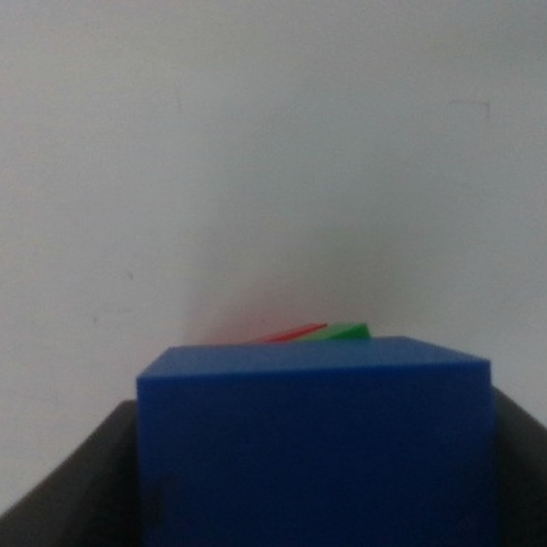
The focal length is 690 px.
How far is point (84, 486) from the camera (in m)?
0.088
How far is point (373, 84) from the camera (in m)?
0.257
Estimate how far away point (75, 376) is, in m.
0.243
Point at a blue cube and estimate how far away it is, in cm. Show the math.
Location: (315, 441)
Edge pixels: (139, 446), (492, 441)
Span in pixels = √((492 - 139)² + (446 - 441)²) = 353 px
Physical span ≈ 5.2 cm
Depth = focal length · physical span / span in pixels = 690 · 5.2 / 353 = 10.2 cm
